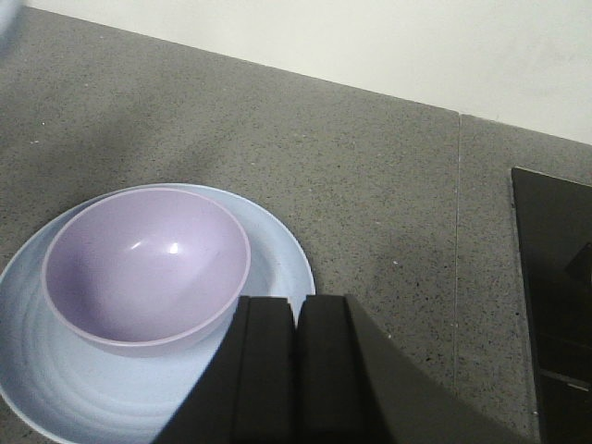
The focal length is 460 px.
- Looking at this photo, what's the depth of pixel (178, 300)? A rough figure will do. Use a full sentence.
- Pixel (178, 300) lies at roughly 13in from the camera.
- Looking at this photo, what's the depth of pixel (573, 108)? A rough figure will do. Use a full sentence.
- Pixel (573, 108) lies at roughly 22in from the camera.
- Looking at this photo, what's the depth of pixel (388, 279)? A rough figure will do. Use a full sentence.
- Pixel (388, 279) lies at roughly 16in from the camera.
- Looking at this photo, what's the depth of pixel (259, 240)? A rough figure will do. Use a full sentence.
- Pixel (259, 240) lies at roughly 15in from the camera.
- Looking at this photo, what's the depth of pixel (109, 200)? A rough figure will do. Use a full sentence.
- Pixel (109, 200) lies at roughly 13in from the camera.
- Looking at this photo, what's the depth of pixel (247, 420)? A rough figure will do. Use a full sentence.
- Pixel (247, 420) lies at roughly 3in from the camera.
